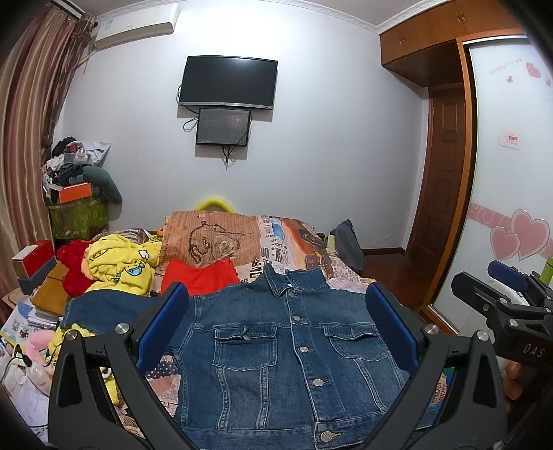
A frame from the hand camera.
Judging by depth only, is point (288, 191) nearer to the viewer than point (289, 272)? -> No
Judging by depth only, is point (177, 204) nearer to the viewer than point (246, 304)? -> No
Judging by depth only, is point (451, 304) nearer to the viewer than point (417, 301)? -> Yes
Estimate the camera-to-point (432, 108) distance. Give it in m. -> 1.63 metres
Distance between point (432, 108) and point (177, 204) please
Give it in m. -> 2.78 metres
